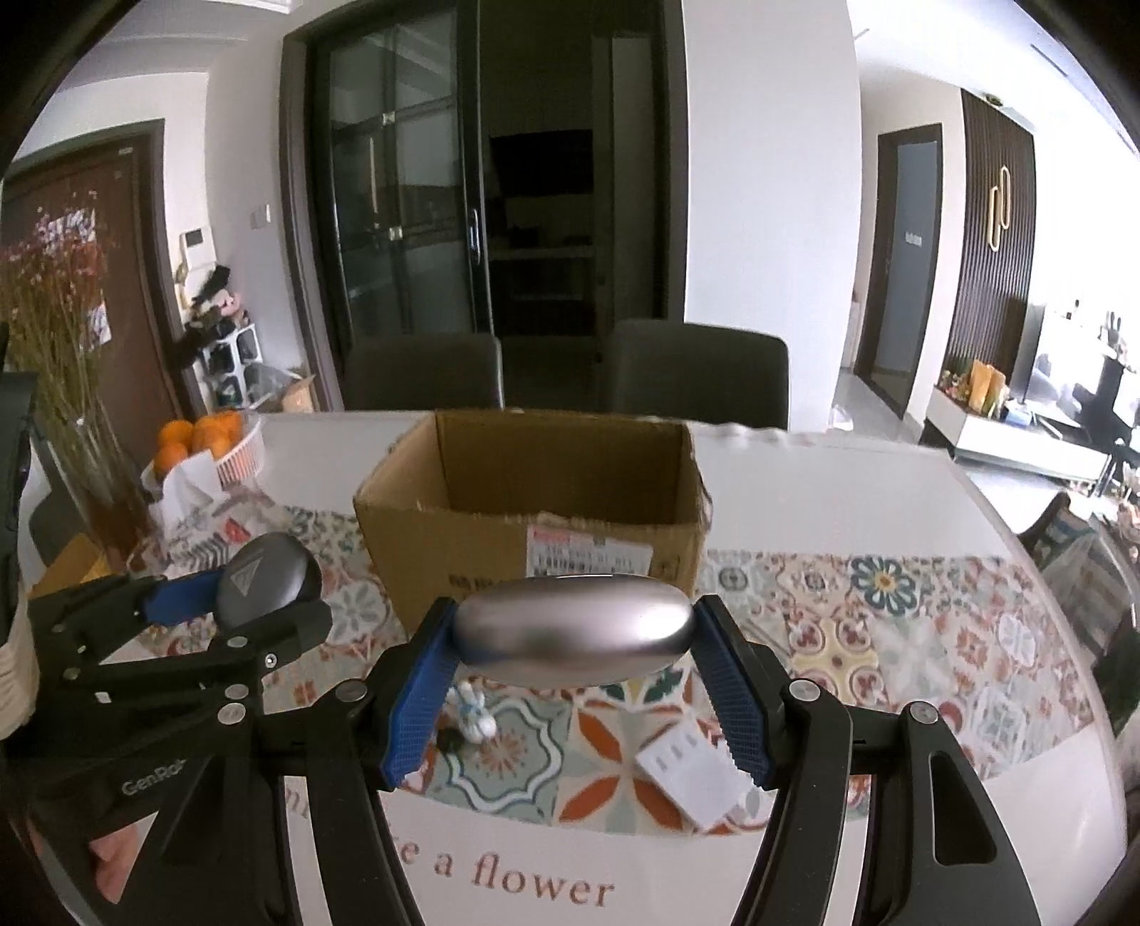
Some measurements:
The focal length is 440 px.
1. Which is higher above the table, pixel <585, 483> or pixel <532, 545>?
pixel <532, 545>
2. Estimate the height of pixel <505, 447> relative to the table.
120 mm
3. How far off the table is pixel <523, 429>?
139 mm
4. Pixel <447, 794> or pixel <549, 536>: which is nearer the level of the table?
pixel <447, 794>
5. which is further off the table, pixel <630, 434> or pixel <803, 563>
pixel <630, 434>
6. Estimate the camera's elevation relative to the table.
320 mm
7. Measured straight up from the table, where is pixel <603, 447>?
126 mm
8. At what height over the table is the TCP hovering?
215 mm
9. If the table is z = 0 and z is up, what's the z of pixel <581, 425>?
146 mm
